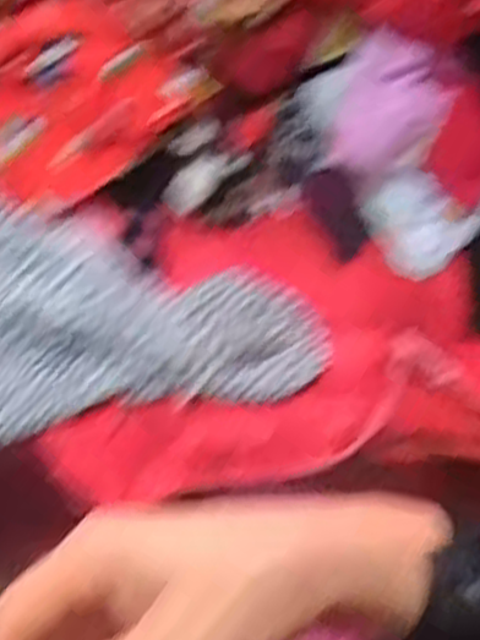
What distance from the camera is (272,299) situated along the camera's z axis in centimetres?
59.4

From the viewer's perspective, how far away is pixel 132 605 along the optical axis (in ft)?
1.036

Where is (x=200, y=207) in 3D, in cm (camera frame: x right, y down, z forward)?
(-2.6, -7.4, 62.8)

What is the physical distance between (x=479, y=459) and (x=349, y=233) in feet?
0.538

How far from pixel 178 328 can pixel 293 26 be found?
0.192 metres

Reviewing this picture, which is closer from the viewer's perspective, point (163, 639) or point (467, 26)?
point (163, 639)

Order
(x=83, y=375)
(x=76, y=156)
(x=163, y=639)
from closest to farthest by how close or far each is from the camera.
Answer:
(x=163, y=639), (x=83, y=375), (x=76, y=156)

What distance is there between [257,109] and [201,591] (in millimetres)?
368

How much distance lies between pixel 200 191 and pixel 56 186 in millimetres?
92

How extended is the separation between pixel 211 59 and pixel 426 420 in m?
0.254

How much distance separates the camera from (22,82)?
60.6 cm

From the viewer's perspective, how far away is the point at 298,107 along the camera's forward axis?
0.601m

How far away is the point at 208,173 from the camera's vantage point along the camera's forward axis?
0.619 meters

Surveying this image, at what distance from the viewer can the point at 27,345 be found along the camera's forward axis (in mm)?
540

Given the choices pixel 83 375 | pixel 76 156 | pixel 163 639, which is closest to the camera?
pixel 163 639

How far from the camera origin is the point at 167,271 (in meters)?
0.648

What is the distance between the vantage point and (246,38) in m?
0.581

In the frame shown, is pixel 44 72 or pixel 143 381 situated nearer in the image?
pixel 143 381

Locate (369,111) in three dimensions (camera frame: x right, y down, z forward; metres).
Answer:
(0.084, -0.136, 0.636)

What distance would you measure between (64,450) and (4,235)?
133mm

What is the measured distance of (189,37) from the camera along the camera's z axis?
23.41 inches

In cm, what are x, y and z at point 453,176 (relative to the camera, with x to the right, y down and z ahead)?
(14.0, -9.5, 64.9)

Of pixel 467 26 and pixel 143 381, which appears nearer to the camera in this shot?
pixel 143 381
